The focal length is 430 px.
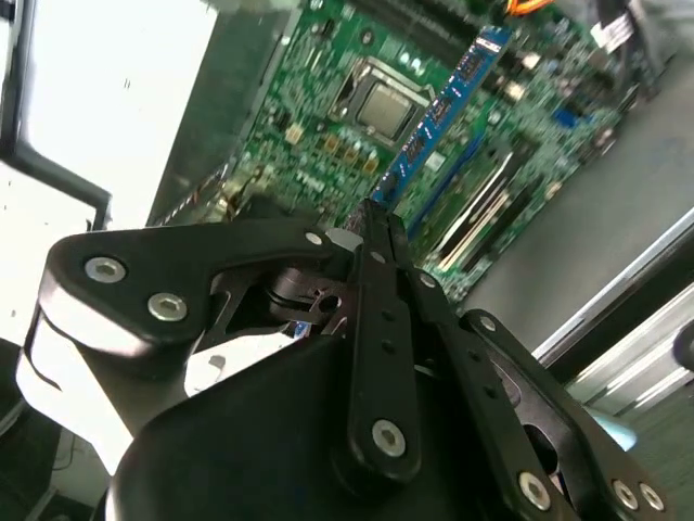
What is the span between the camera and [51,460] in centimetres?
198.6

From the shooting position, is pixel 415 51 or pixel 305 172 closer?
pixel 415 51

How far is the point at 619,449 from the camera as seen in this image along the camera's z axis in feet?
0.31

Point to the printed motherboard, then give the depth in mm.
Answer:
[308,137], 355 mm

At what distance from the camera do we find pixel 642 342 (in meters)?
0.44

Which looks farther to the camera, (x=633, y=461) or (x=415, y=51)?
(x=415, y=51)

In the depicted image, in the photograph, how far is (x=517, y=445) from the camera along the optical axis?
7.6cm

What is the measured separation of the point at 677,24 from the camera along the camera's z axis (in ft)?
0.84

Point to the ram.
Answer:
(438, 107)

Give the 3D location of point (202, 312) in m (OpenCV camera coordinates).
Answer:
(-0.026, 0.010, 0.077)

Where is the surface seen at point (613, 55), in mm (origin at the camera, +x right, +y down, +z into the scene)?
(157, -118, 250)

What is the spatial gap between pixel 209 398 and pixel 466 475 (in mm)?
46

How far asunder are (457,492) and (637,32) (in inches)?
11.20

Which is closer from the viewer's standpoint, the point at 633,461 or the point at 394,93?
the point at 633,461

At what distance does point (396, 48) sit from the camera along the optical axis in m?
0.31

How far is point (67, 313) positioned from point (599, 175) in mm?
341

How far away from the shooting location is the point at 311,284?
0.11 m

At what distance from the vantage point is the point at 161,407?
71 millimetres

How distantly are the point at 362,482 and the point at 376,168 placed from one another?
319 mm
